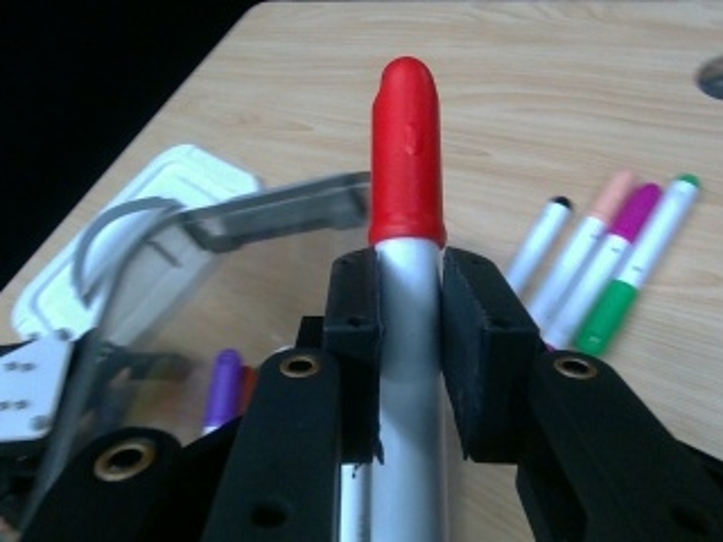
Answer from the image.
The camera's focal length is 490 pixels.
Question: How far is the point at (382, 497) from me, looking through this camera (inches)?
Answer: 3.6 in.

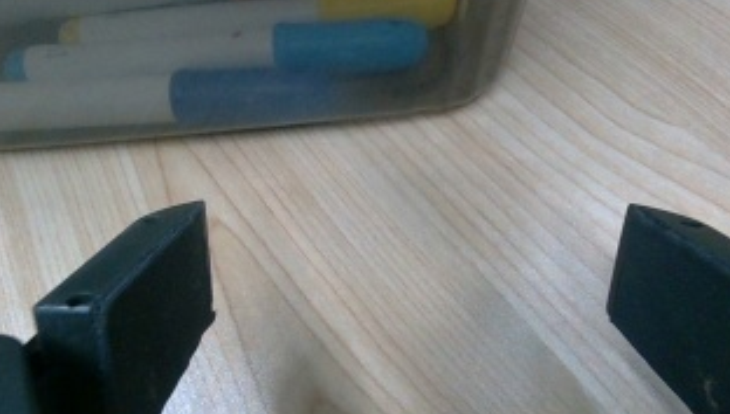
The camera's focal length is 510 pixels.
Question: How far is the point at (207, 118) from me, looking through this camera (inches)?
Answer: 6.1 in.

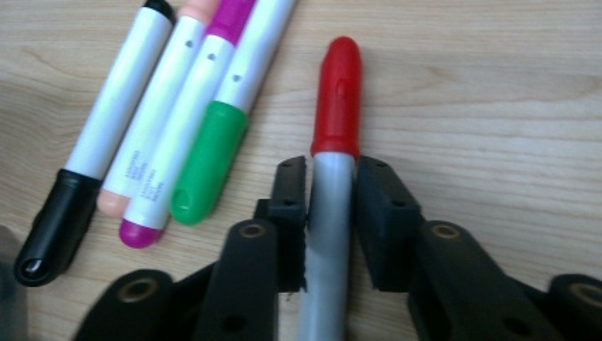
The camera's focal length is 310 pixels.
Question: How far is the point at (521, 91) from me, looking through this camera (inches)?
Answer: 4.3 in.

